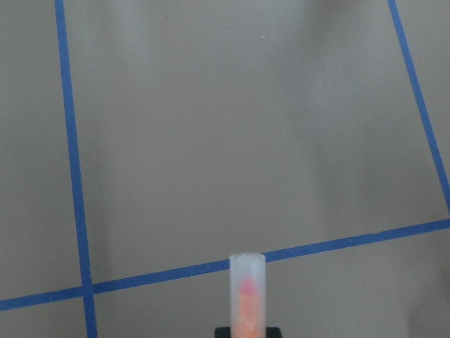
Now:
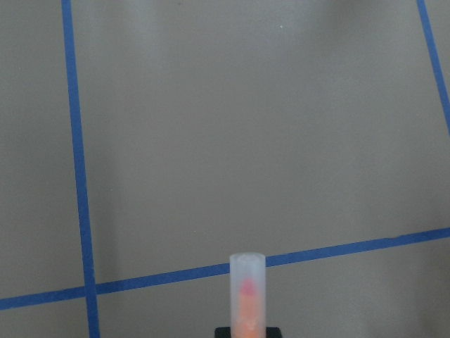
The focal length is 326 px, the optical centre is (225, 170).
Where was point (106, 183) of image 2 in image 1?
[101, 187]
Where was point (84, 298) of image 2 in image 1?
[81, 298]
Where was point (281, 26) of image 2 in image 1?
[264, 37]
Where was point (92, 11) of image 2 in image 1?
[86, 26]
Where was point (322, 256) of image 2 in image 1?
[308, 252]
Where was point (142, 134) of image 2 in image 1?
[135, 140]
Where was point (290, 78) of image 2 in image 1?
[274, 85]
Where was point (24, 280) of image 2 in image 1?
[23, 282]
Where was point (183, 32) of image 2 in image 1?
[172, 44]
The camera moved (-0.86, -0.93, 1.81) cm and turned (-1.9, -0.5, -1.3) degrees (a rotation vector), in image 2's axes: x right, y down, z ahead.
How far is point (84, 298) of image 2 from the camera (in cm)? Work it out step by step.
Same point in image 1: (81, 298)
Lens distortion: small
Without the rotation = (81, 298) rotated by (1.9, 0.5, 1.3) degrees = (83, 282)
Parallax in y = 282 − 298 = -16 px
Pixels from centre = 282 − 170 = 112 px
Depth = (focal length × move down − pixels from centre × move ahead) / parallax = (326 × (-0.93) − 112 × 1.81) / (-16) = (-303.18 − 202.72) / (-16) = -505.9 / (-16) = 31.6 cm
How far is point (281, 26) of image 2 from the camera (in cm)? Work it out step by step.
Same point in image 1: (264, 37)
Lens distortion: small
Without the rotation = (264, 37) rotated by (1.9, 0.5, 1.3) degrees = (271, 25)
Parallax in x = 271 − 281 = -10 px
Pixels from centre = 271 − 225 = 46 px
Depth = (focal length × move right − pixels from centre × move ahead) / parallax = (326 × (-0.86) − 46 × 1.81) / (-10) = (-280.36 − 83.26) / (-10) = -363.62 / (-10) = 36.4 cm
